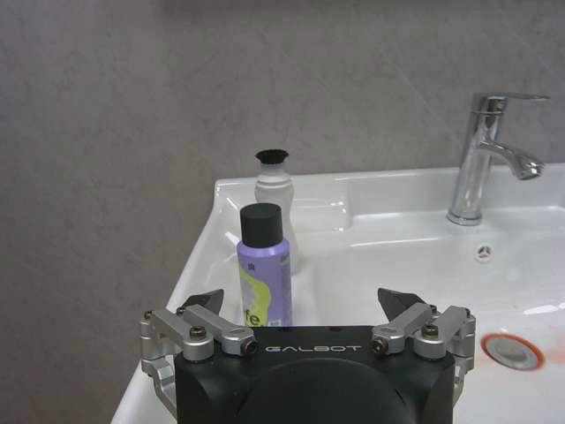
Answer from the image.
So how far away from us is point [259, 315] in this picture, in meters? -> Estimated at 0.289 m.
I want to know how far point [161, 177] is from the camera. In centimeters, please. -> The camera is 57.0 cm from point [161, 177].
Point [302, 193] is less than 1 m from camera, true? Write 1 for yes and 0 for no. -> 1
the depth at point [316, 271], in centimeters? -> About 43.1 cm.
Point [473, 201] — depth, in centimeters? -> It's roughly 51.9 cm from the lens.
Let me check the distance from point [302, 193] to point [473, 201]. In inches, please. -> Approximately 10.3 in.
